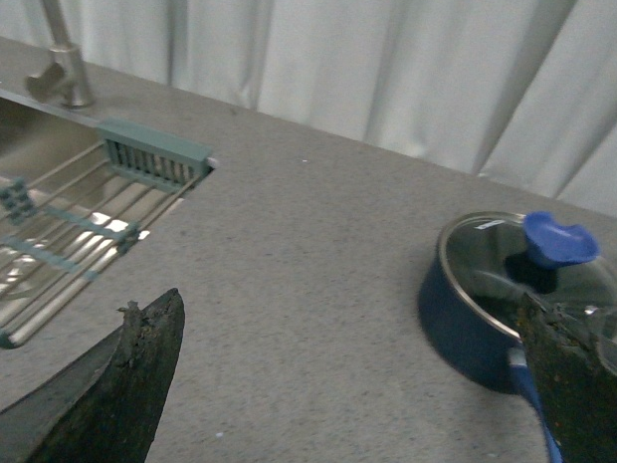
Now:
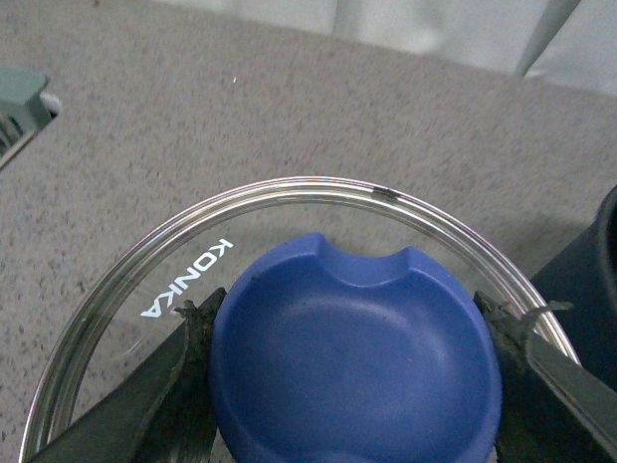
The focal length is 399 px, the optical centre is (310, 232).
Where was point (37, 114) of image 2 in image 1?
[204, 167]
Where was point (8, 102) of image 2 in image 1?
[193, 159]
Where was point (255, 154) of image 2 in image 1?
[312, 197]
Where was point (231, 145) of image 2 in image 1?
[300, 192]
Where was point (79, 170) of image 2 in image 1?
[227, 194]
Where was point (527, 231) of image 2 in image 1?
hidden
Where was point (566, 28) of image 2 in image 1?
[495, 151]
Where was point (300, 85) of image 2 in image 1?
[340, 167]
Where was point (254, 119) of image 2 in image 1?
[313, 181]
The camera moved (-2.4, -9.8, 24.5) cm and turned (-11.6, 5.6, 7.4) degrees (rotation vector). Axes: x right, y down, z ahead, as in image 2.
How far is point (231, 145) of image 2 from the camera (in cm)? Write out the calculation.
In image 1: (300, 192)
Lens distortion: small
Without the rotation = (300, 192) rotated by (11.6, -5.6, -7.4) degrees = (249, 111)
Disparity in y = 111 - 145 = -34 px
Pixels from centre = 111 - 232 = -121 px
Depth = (focal length * move down - pixels from centre * move ahead) / disparity = (399 * (-9.8) - (-121) * 24.5) / (-34) = (-3910.2 - (-2964.5)) / (-34) = -945.7 / (-34) = 27.8 cm
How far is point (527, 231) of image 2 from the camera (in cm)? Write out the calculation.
In image 1: hidden, so can't triangulate
Depth: about 26.0 cm
